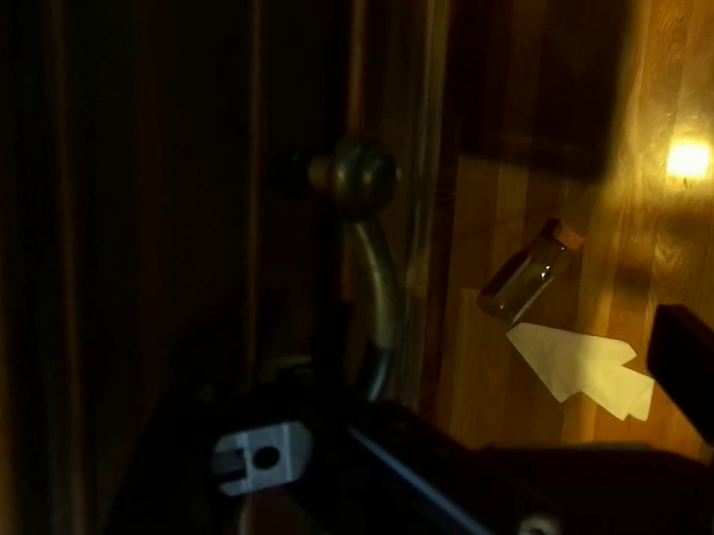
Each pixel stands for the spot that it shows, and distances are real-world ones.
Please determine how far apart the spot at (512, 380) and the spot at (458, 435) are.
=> 0.164 meters
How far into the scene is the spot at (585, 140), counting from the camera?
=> 0.842 meters
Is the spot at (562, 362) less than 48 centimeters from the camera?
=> No
